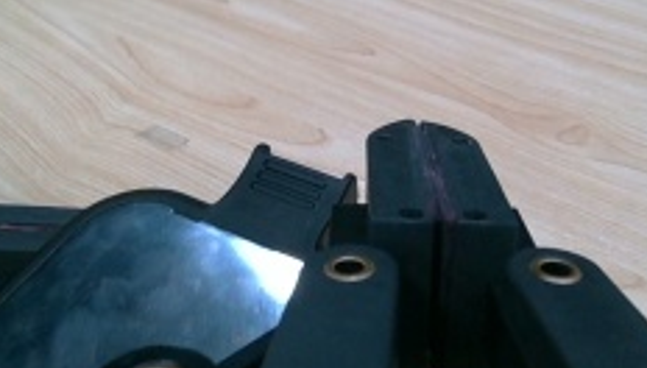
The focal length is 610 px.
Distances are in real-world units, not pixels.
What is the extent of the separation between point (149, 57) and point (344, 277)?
26.8cm

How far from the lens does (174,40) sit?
0.321 metres

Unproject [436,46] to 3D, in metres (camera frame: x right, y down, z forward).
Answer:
(0.057, -0.069, 0.298)

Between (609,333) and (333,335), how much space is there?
0.091 ft

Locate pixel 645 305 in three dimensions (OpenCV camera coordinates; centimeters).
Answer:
(10.6, 4.0, 19.3)

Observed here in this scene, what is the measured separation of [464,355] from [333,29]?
0.257 meters

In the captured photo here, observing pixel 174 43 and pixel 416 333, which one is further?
pixel 174 43

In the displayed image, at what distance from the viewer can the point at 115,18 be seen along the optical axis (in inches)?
13.37

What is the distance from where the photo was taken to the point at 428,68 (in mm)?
286

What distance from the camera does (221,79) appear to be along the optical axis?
0.294 m

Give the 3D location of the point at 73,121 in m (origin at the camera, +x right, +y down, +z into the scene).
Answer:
(-0.112, -0.029, 0.282)

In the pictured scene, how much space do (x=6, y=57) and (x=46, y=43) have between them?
2.0cm

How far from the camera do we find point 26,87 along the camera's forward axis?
302mm

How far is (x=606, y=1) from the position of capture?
0.312 m

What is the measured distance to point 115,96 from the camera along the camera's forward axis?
0.292m

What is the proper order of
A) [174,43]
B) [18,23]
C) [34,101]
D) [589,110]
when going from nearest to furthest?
[589,110]
[34,101]
[174,43]
[18,23]

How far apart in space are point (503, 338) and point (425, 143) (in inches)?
1.55

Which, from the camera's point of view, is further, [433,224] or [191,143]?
[191,143]

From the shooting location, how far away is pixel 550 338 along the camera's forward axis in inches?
2.37

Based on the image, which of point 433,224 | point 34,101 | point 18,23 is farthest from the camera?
point 18,23

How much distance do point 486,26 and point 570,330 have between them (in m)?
0.270

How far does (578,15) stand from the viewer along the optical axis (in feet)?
1.005

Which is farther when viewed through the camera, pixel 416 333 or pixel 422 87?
pixel 422 87
